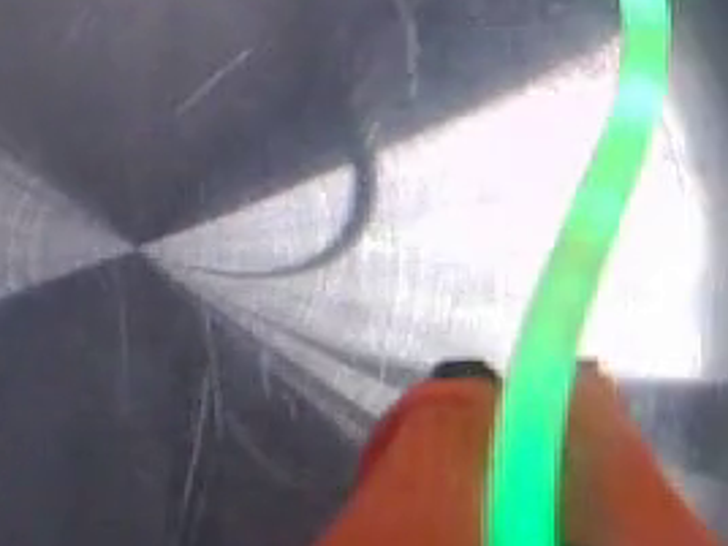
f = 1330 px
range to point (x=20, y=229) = 23.0 cm
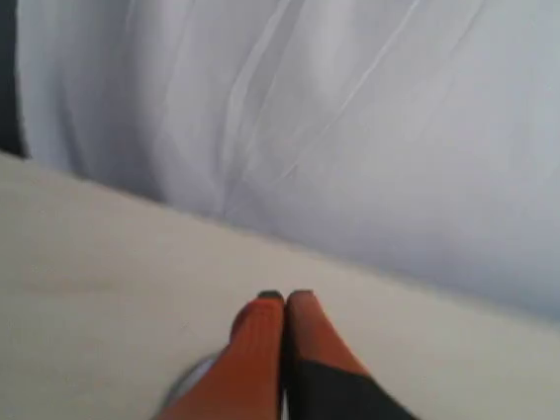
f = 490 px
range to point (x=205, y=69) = 77.0 cm
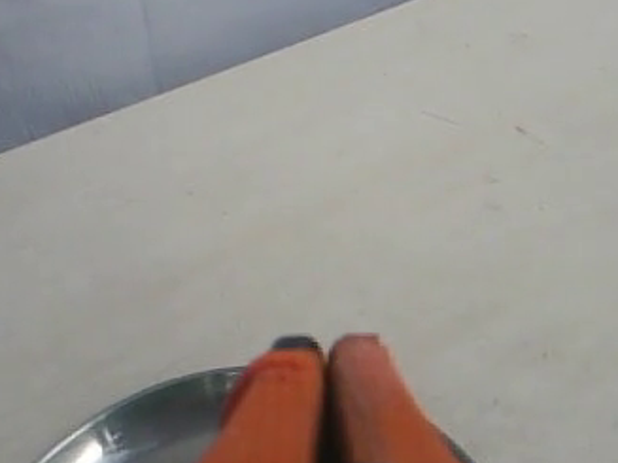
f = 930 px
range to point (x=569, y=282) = 55.0 cm
